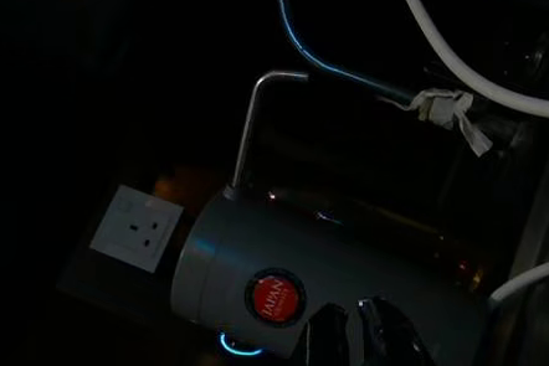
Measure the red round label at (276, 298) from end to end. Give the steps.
Physical size: about 3.7 cm
Opposite edges: (276, 274), (276, 321)
Size in pixels = 321 - 274 = 47 px
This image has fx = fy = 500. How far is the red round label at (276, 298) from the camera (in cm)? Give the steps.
Distance = focal length * physical size / size in pixels = 500 * 3.7 / 47 = 39.4 cm
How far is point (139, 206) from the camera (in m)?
0.566
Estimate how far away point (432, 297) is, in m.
0.393
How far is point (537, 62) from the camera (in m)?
0.524
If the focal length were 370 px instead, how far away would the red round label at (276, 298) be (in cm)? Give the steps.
Distance = focal length * physical size / size in pixels = 370 * 3.7 / 47 = 29.1 cm
